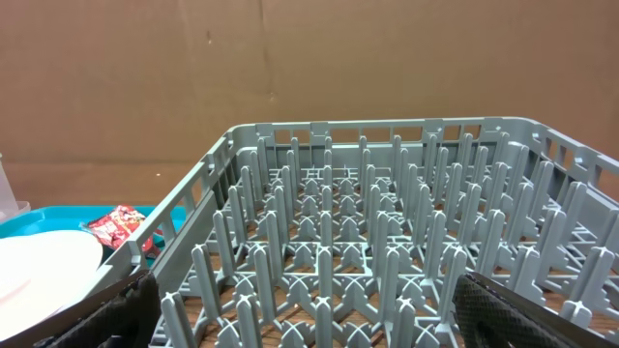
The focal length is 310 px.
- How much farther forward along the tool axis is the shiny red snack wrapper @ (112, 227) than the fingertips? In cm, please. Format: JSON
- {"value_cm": 26.7}
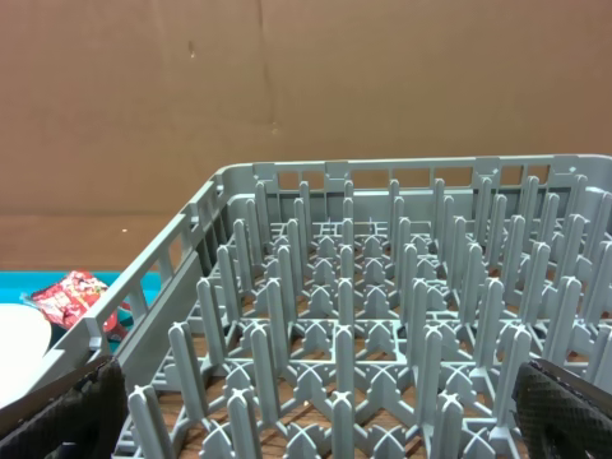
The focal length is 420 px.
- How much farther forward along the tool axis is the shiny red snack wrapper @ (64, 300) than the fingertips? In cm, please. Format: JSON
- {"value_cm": 26.7}
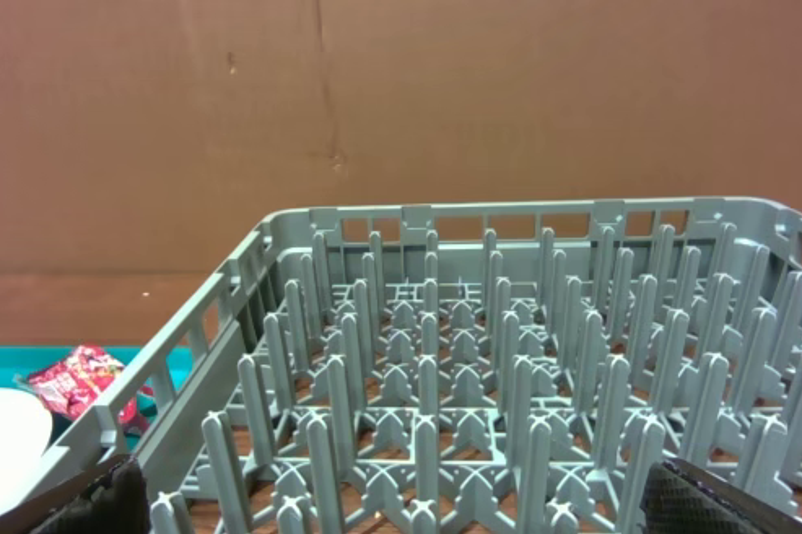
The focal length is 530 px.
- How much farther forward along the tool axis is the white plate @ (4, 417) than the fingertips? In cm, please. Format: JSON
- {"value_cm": 23.0}
